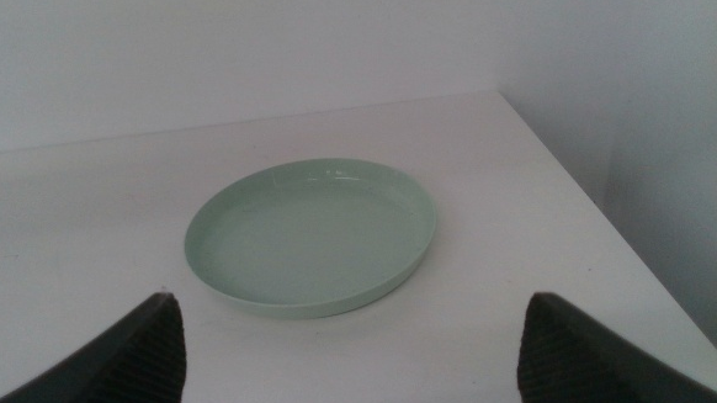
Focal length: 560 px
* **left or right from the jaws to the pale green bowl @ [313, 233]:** left
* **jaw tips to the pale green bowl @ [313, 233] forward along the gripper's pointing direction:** 0.29 m
